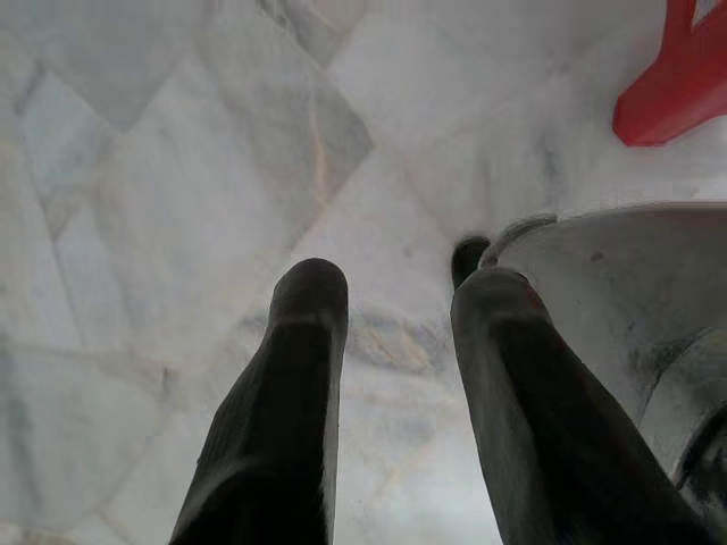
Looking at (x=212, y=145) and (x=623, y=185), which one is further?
(x=212, y=145)

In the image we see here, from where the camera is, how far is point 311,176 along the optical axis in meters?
0.654

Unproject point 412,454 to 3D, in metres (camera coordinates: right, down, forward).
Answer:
(0.065, 0.258, 0.643)

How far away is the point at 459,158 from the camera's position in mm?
614

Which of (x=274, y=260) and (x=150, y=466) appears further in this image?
(x=150, y=466)

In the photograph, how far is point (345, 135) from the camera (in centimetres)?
64.2

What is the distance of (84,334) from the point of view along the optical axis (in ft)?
2.447

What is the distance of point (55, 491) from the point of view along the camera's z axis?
790 mm

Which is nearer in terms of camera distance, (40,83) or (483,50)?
(483,50)

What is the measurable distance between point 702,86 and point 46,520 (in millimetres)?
1122

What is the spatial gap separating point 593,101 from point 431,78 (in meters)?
0.209

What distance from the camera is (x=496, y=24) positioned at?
59.9cm

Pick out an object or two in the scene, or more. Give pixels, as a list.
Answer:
- stool [679, 91]

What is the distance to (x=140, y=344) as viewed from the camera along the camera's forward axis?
2.377 ft

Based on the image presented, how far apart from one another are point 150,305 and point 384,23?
540mm

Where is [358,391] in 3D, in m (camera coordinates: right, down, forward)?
(-0.011, 0.172, 0.653)

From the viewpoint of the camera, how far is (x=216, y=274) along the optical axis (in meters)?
0.690

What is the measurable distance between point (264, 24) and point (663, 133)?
54.1 cm
